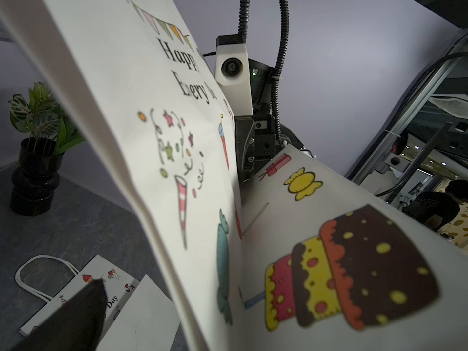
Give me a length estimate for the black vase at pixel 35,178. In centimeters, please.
Maybe 19.6 centimeters.
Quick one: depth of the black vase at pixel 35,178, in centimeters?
56.3 centimeters from the camera.
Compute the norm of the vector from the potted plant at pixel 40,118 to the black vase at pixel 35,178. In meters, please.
roughly 0.145 meters
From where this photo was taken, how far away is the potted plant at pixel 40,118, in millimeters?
Looks like 534 millimeters.
